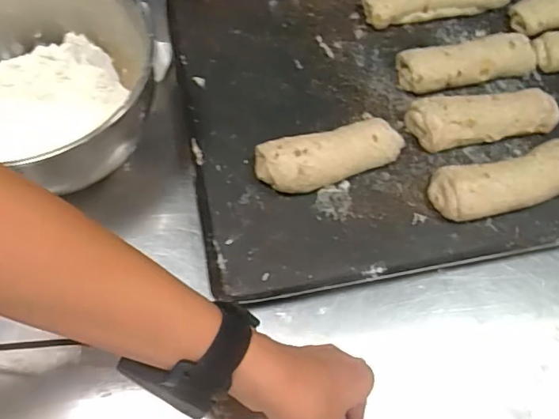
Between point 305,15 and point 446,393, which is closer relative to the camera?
point 446,393

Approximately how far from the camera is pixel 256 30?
23.40 inches

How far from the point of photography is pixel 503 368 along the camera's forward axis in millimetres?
459

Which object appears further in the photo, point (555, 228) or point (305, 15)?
point (305, 15)

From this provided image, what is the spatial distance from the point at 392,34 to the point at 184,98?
259mm

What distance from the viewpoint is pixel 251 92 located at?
562mm

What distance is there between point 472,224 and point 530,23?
0.278 meters

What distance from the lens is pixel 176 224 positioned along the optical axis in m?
0.490

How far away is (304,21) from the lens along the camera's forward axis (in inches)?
23.95

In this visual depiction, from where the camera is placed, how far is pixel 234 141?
53.8 cm

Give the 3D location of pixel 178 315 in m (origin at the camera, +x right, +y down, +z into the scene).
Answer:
(-0.054, 0.057, 0.278)

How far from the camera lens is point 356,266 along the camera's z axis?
47.9 centimetres

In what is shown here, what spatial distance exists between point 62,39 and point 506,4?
51.8cm

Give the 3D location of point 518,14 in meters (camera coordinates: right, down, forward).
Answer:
(0.283, -0.231, 0.617)

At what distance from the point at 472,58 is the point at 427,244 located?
0.732ft

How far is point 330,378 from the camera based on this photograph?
0.337 metres

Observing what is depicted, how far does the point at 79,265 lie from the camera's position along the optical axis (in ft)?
0.810

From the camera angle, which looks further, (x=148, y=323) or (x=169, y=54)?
(x=169, y=54)

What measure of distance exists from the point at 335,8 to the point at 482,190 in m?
0.291

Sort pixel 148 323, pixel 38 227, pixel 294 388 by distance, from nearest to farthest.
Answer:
pixel 38 227
pixel 148 323
pixel 294 388

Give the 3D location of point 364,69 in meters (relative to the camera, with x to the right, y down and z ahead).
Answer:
(0.096, -0.159, 0.589)

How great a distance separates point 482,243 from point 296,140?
0.666ft

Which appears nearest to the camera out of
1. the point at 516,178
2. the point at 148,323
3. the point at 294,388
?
the point at 148,323
